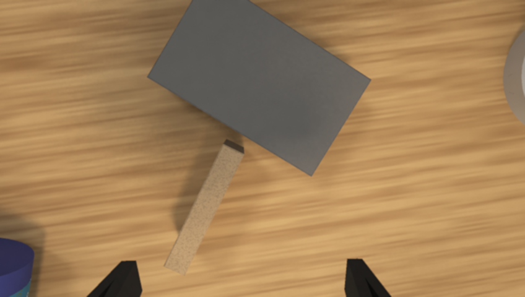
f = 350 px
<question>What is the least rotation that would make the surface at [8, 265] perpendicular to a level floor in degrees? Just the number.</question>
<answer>0</answer>
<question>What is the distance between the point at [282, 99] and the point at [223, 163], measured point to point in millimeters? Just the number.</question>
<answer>50</answer>
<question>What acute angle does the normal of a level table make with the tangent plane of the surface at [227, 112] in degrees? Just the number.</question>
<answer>90</answer>
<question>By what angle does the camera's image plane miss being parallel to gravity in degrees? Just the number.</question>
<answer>84</answer>
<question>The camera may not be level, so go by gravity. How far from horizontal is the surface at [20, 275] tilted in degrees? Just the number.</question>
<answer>83</answer>
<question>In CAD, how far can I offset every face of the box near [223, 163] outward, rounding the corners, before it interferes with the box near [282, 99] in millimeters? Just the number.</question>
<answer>9</answer>
